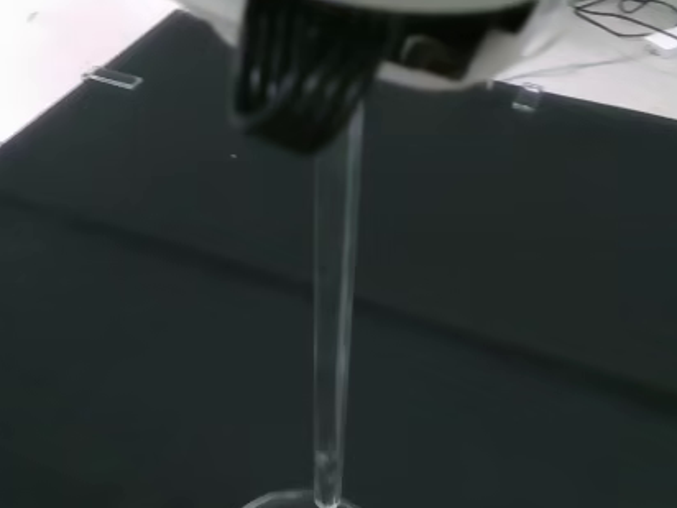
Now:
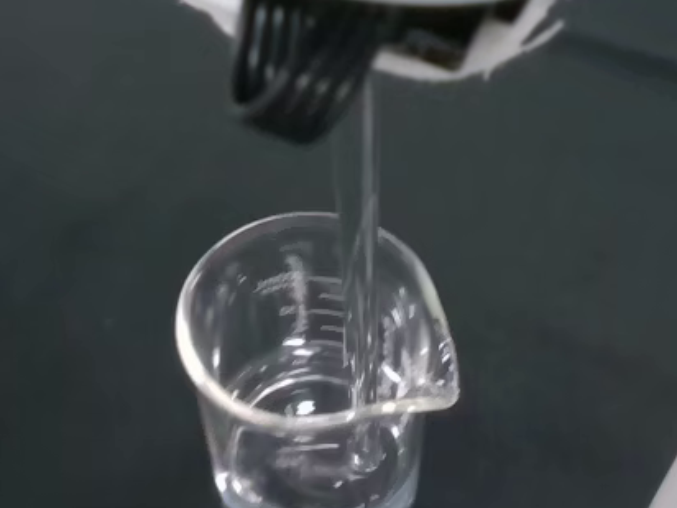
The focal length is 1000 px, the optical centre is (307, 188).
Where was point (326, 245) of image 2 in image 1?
out of view
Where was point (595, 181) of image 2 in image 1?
[490, 451]
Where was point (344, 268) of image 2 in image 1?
out of view
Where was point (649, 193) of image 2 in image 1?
[530, 460]
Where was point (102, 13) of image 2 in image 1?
[90, 311]
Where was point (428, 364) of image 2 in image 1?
out of view
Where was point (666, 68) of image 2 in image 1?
[535, 358]
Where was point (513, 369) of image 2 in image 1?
out of view
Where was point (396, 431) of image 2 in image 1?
out of view
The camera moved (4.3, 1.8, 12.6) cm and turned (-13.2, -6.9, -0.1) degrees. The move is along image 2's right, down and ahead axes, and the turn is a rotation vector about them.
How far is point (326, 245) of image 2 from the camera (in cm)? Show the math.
Match in image 1: out of view, so can't triangulate
Depth by eye ≈ 27.7 cm
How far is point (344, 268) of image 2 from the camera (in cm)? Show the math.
Match in image 1: out of view, so can't triangulate
Depth by eye ≈ 28.3 cm
